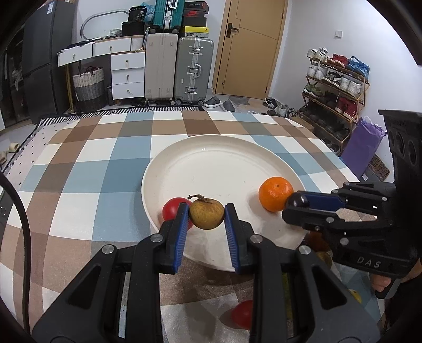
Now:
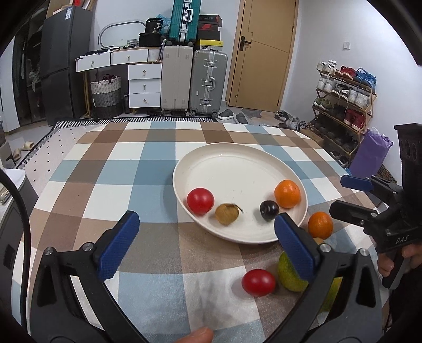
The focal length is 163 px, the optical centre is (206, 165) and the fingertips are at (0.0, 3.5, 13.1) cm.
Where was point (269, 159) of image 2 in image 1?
[260, 152]
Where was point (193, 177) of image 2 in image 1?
[170, 179]
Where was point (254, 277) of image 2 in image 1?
[247, 309]
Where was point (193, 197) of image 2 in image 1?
[168, 210]
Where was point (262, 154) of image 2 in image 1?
[252, 147]
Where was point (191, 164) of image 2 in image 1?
[167, 163]
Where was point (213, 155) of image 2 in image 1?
[195, 151]
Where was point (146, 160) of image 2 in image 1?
[117, 160]
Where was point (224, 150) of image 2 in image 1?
[207, 143]
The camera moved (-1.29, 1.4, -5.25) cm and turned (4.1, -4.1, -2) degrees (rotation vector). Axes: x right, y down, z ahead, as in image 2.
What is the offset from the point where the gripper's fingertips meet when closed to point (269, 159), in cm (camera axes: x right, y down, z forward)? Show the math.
Same point in image 1: (260, 152)
Lens distortion: small
Corrected for the turn = (260, 152) rotated by (-4.1, 4.1, 2) degrees = (273, 166)
Shift in y = 166 − 159 = 7 px, too small to triangulate
Depth by eye ≈ 31.2 cm
Right of the camera ≈ 12.8 cm
Down from the camera ≈ -1.3 cm
Offset = (right, down, depth) − fingertips = (12.8, -1.3, 31.2) − (0.0, 3.5, 13.1) = (12.8, -4.8, 18.1) cm
Is that point where the fingertips would close? no
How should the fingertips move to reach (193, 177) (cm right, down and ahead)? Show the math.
Same point in image 1: (170, 179)
Lens distortion: small
Corrected for the turn = (170, 179) rotated by (-4.1, 4.1, 2) degrees = (181, 190)
Shift in y = 190 − 177 = 13 px
Pixels from centre = 190 − 165 = 25 px
Depth = (focal length × move down − pixels from centre × move ahead) ÷ shift = (163 × 1.4 − 25 × (-5.25)) ÷ 13 = (228.2 − (-131.25)) ÷ 13 = 359.45 ÷ 13 = 27.6 cm
Right of the camera = (x − centre x) × depth ÷ focal length = (193 − 206) × 27.6 ÷ 163 = -2.2 cm
Down from the camera = (y − centre y) × depth ÷ focal length = (177 − 165) × 27.6 ÷ 163 = 2.0 cm
Offset = (right, down, depth) − fingertips = (-2.2, 2.0, 27.6) − (0.0, 3.5, 13.1) = (-2.2, -1.5, 14.5) cm
Is that point where the fingertips would close? no
